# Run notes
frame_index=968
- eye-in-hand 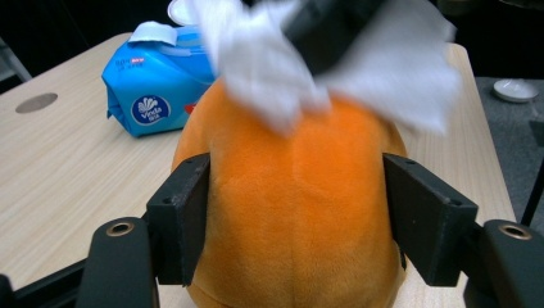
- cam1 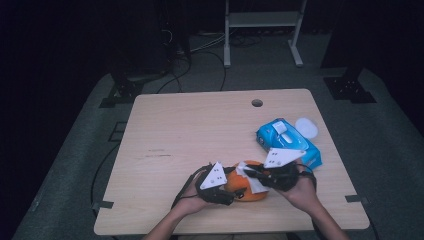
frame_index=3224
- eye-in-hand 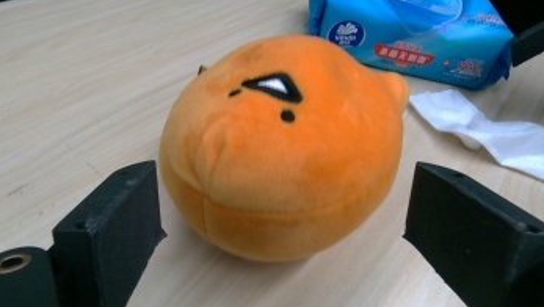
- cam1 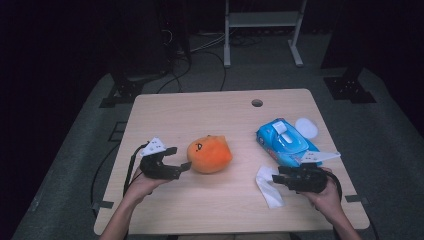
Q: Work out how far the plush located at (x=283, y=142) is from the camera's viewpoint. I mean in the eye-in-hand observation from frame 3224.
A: approx. 134 mm
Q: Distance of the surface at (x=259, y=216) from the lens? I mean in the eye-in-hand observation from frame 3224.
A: approx. 137 mm
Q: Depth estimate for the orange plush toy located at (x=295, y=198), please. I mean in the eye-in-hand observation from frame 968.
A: approx. 74 mm
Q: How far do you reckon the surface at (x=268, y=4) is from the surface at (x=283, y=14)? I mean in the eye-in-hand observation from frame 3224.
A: approx. 34 mm
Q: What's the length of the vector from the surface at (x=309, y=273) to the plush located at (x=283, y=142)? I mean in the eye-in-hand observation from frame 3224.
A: approx. 104 mm
